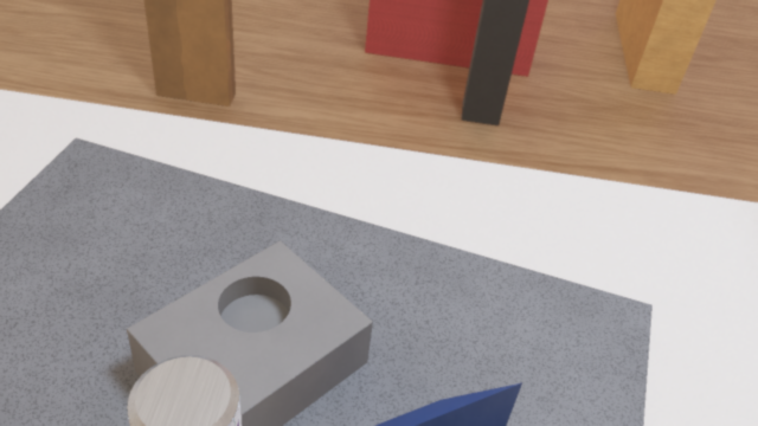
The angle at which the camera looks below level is 43°.
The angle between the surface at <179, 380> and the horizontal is 0°.
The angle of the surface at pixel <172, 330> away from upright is 90°.
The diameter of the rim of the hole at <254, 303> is 5.0 centimetres.
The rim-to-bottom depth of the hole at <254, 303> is 2.0 centimetres.
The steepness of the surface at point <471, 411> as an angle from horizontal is 90°.
